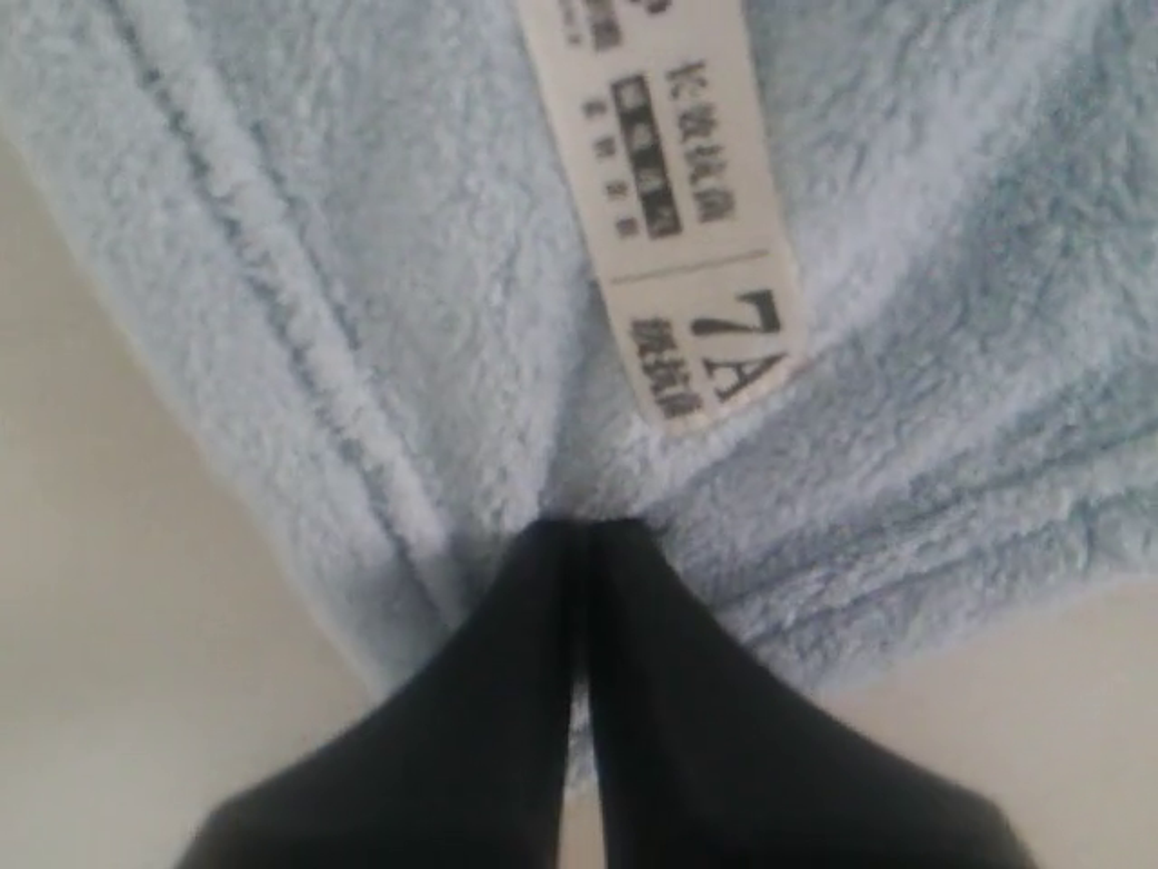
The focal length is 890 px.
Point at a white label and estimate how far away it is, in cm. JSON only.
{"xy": [677, 200], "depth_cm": 9.5}
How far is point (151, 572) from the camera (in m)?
0.117
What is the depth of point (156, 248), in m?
0.096
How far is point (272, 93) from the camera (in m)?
0.093
